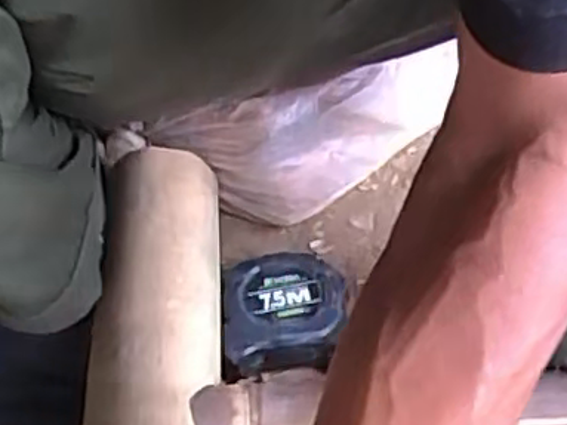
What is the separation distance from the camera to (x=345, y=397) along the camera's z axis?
0.317m

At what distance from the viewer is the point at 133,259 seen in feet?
1.811

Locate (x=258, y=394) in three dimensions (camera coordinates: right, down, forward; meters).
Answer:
(-0.014, 0.103, 0.494)

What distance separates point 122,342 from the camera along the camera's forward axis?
51.0 centimetres

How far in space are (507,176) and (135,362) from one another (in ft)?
0.896

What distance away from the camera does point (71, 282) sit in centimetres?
48.8

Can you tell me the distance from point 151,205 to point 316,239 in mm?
136

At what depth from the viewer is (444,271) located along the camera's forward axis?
0.989 feet

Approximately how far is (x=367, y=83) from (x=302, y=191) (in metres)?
0.086

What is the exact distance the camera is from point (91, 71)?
398 mm

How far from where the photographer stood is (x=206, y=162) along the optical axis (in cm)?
63.9

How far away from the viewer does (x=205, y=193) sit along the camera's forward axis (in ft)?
2.001

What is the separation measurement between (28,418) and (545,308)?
0.354m

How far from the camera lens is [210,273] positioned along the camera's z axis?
57.8 cm

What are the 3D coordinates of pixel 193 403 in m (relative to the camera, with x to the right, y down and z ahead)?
(-0.051, 0.107, 0.490)

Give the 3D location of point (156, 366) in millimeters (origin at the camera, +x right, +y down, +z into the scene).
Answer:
(-72, 87, 497)

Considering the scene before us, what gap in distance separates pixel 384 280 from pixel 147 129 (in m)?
0.371
